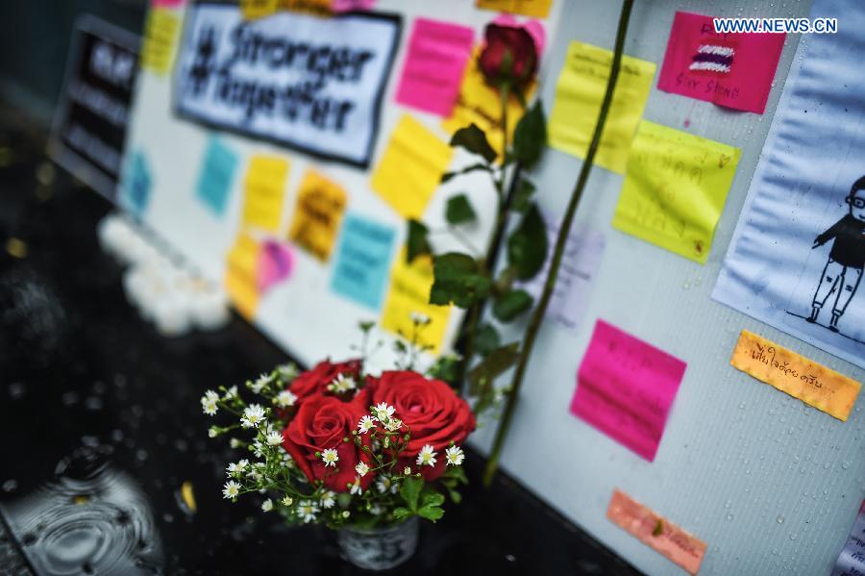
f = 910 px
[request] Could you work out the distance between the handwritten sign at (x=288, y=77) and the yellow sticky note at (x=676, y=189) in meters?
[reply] 0.414
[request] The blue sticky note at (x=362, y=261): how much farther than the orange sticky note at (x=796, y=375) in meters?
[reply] 0.232
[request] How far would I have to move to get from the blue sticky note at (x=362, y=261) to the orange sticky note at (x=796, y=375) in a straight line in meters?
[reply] 0.365
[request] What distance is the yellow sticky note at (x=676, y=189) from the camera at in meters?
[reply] 0.575
